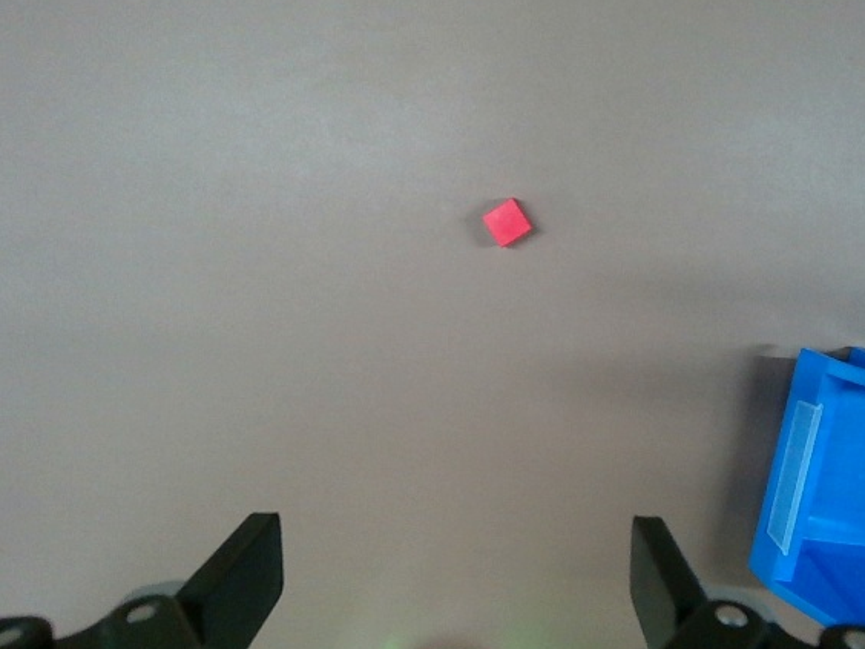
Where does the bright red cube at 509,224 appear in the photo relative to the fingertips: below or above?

above

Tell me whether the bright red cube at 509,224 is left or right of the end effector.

right

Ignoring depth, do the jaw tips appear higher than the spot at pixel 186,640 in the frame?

yes

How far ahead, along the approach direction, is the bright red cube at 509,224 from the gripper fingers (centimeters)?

roughly 40.7 cm

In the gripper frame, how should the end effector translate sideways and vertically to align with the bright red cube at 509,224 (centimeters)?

right by 2.3 cm; up by 12.6 cm

